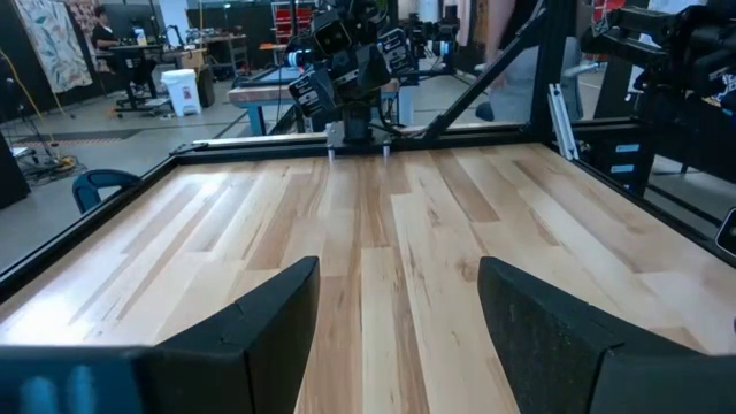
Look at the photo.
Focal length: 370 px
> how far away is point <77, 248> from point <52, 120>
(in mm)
5724
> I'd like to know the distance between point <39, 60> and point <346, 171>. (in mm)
4438
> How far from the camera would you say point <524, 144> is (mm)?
743
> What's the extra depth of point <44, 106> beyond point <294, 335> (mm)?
3599
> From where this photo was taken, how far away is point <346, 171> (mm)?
659
